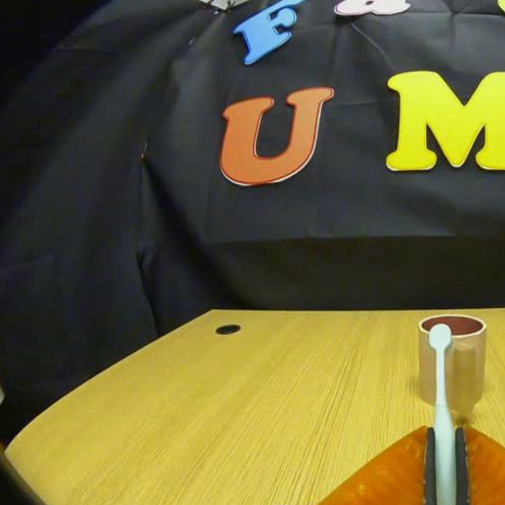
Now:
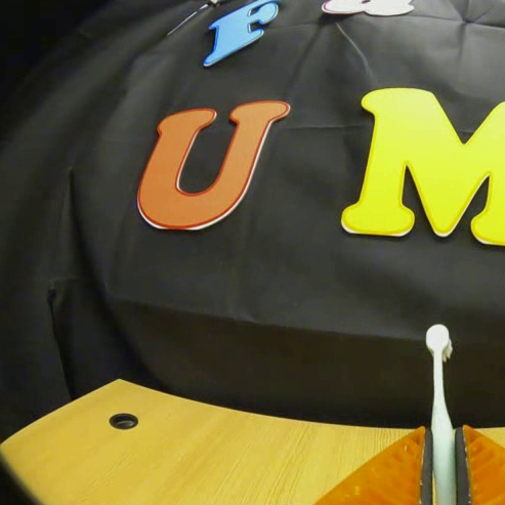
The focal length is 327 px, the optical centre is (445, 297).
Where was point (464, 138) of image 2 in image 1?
[464, 102]
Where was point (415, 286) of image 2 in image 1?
[442, 200]
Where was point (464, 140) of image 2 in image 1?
[464, 103]
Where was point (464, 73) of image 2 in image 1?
[458, 54]
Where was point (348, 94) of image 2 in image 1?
[375, 78]
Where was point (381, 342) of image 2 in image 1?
[424, 240]
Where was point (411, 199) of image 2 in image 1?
[432, 145]
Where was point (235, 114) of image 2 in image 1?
[290, 99]
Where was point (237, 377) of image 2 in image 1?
[318, 281]
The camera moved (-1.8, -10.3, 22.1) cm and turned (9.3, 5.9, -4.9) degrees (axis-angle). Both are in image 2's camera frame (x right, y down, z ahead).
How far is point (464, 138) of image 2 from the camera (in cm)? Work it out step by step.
In image 1: (464, 102)
Lens distortion: too large to triangulate
Depth ≈ 48.6 cm
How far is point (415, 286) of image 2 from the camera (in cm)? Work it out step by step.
In image 1: (442, 200)
Lens distortion: too large to triangulate
Depth ≈ 47.1 cm
